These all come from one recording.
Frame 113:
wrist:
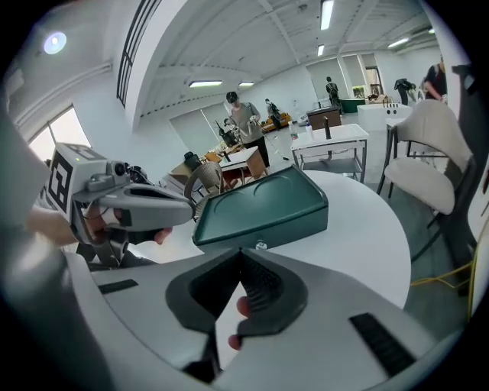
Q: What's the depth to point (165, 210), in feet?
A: Roughly 0.4 feet
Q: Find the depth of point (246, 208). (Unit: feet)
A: Roughly 0.7 feet
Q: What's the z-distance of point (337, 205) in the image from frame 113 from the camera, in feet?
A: Roughly 0.7 feet
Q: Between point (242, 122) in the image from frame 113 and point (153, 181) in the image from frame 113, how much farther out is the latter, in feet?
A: Roughly 3.3 feet
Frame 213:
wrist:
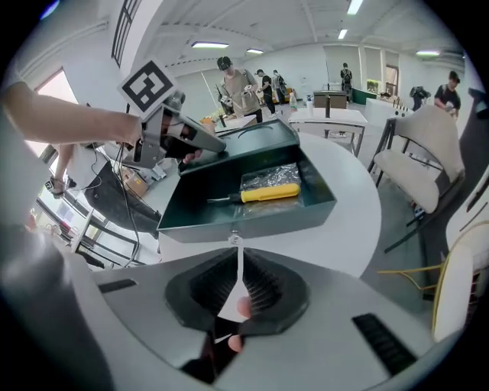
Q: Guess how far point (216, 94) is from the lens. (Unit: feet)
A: Roughly 13.2 feet
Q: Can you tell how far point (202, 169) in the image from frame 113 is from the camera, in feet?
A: Roughly 3.9 feet
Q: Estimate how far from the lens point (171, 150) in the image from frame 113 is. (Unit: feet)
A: Roughly 11.0 feet
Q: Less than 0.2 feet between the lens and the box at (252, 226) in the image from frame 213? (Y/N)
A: N
